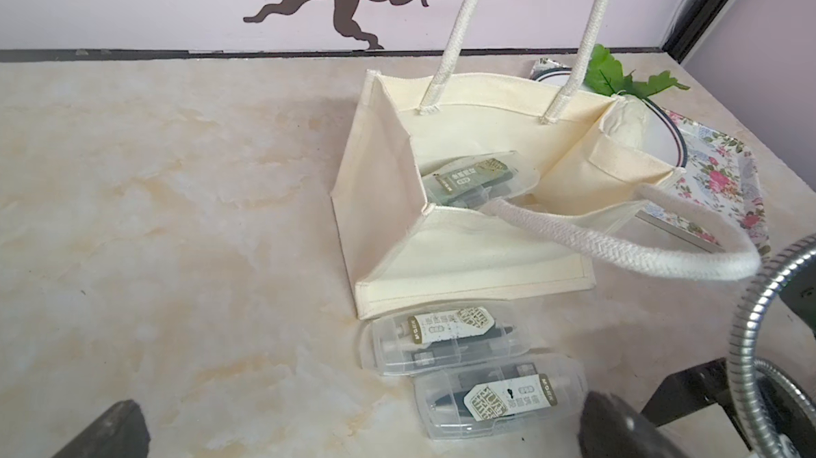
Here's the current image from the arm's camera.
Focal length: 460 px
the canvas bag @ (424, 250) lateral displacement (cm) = right 5
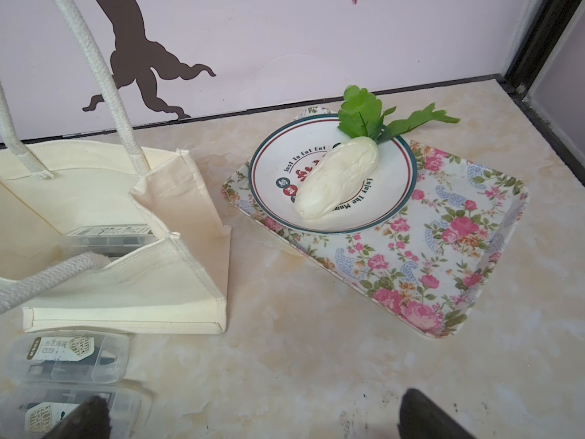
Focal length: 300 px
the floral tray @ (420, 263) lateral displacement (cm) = right 17
